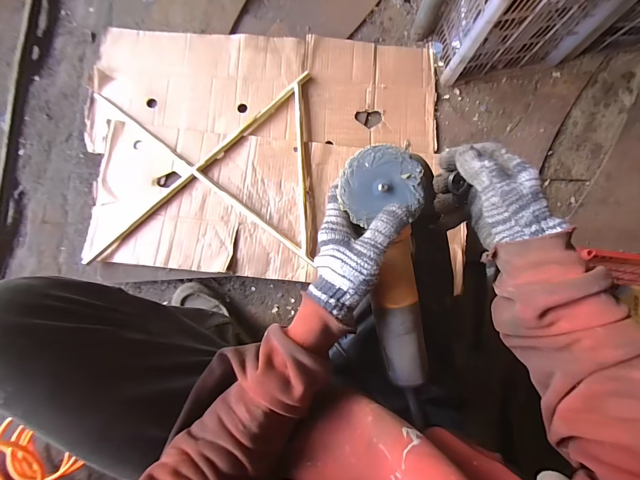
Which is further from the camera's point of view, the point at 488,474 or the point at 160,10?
the point at 160,10

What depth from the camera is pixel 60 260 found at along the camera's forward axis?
26.41 inches

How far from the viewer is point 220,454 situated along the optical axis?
0.868 feet

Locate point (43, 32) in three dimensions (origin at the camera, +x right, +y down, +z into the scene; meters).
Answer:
(-0.694, -0.522, 0.733)

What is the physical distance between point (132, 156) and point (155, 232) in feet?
0.618

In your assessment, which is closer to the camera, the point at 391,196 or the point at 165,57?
the point at 391,196

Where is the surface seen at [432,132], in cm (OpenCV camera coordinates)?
(27.6, -26.5, 71.9)

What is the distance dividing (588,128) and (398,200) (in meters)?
0.736

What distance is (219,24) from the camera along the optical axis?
731 mm

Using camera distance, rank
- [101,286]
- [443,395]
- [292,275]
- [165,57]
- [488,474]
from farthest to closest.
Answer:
[165,57]
[292,275]
[443,395]
[101,286]
[488,474]

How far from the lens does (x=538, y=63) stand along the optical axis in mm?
730

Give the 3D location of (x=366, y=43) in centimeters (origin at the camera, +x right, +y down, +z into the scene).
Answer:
(11.5, -48.7, 72.2)

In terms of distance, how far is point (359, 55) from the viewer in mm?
722

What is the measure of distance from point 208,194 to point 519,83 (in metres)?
0.816

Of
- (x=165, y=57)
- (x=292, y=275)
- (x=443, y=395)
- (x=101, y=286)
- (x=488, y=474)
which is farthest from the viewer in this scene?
(x=165, y=57)

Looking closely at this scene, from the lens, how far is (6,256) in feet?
2.165

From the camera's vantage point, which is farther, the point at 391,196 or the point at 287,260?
the point at 287,260

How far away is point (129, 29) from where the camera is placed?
708mm

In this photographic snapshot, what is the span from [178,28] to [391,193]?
0.750 metres

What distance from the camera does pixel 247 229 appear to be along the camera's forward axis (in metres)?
0.661

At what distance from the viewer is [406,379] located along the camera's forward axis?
0.352m

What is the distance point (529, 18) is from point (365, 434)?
787 millimetres

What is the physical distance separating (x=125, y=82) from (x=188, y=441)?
30.62 inches
